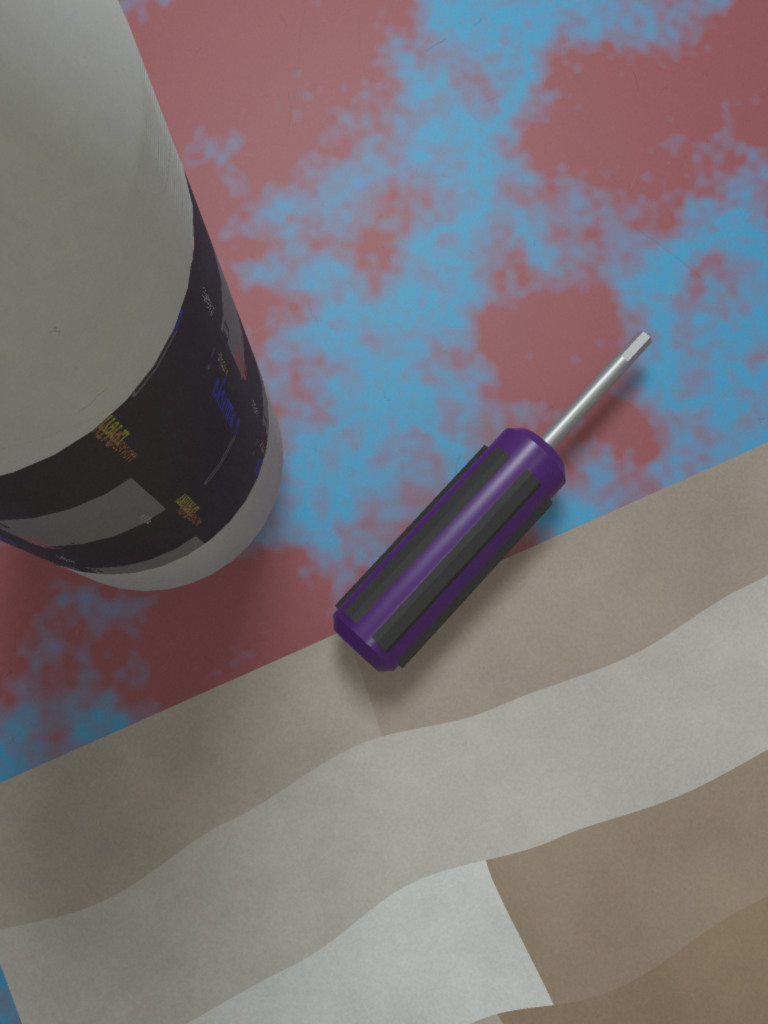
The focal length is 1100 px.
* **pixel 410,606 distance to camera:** 11.2 inches.
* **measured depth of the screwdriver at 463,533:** 11.4 inches.
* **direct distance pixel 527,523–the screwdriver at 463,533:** 0.8 inches.
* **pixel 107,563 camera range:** 9.9 inches.
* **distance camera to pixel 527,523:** 11.7 inches.
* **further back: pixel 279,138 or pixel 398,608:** Pixel 279,138.
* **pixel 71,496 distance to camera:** 7.3 inches.
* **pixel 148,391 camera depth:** 6.7 inches.
